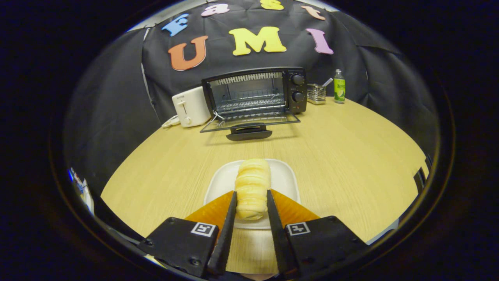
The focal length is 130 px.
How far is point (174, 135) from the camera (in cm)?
44.0
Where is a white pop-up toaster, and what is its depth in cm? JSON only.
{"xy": [190, 106], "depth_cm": 40.6}
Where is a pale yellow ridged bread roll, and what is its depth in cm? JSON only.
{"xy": [252, 184], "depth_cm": 14.5}
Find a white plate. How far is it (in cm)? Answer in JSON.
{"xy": [288, 175], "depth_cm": 19.3}
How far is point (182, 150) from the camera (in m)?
0.325
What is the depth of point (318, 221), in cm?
6.5
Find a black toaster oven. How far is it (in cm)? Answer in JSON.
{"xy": [255, 93], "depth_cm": 55.9}
